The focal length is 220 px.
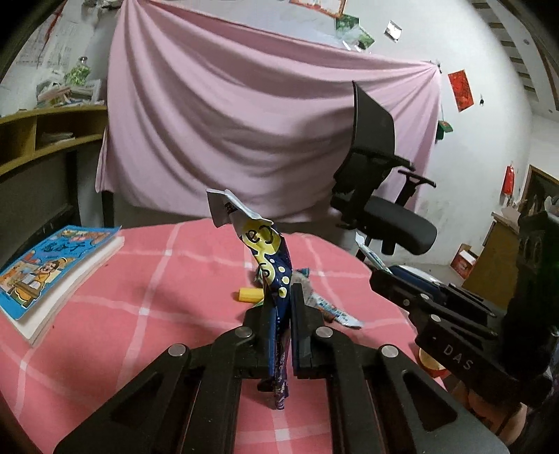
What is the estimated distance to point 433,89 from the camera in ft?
2.778

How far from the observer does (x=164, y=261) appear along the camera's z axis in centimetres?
22.1

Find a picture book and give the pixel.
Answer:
(52, 269)

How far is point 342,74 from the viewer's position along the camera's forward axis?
791 mm

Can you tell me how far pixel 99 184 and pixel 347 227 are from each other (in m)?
1.097

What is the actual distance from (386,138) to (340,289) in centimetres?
94.3

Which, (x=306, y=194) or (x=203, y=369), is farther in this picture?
(x=306, y=194)

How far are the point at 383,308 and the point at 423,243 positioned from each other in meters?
0.483

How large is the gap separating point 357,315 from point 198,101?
91.5 centimetres

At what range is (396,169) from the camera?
3.452 ft

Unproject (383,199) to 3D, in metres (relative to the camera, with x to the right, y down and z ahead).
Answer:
(0.519, -0.184, 0.987)

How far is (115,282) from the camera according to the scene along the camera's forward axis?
169mm

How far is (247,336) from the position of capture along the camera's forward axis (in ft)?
0.244

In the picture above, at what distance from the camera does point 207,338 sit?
15.4 centimetres

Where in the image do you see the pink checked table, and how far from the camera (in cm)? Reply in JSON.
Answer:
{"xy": [146, 279], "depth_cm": 18.8}

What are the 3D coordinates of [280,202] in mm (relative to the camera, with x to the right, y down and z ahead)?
(1, -162, 1039)

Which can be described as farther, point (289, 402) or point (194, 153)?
point (194, 153)

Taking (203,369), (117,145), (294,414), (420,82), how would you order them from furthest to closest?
(420,82) > (117,145) > (294,414) > (203,369)

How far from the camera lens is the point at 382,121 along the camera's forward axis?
2.818 feet

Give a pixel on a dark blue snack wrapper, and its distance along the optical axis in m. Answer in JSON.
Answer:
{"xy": [270, 258], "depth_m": 0.105}
